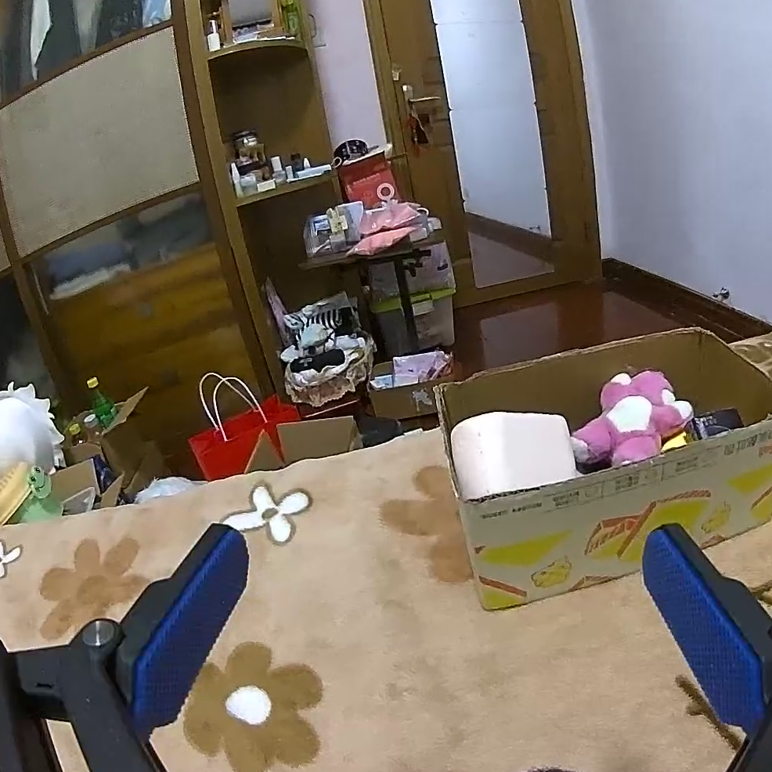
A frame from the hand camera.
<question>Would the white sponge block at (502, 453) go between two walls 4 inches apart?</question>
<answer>yes</answer>
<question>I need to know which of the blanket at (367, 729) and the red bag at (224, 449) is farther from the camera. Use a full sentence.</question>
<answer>Of the blanket at (367, 729) and the red bag at (224, 449), the more distant from the viewpoint is the red bag.</answer>
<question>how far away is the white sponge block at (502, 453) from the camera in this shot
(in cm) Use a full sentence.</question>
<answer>From the lens, the white sponge block at (502, 453) is about 26.8 centimetres away.</answer>
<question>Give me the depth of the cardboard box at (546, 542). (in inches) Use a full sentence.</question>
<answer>The distance from the camera to the cardboard box at (546, 542) is 11.1 inches.</answer>
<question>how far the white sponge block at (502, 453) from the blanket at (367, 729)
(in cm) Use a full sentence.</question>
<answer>In the real scene, the white sponge block at (502, 453) and the blanket at (367, 729) are separated by 19.2 centimetres, point to point.</answer>
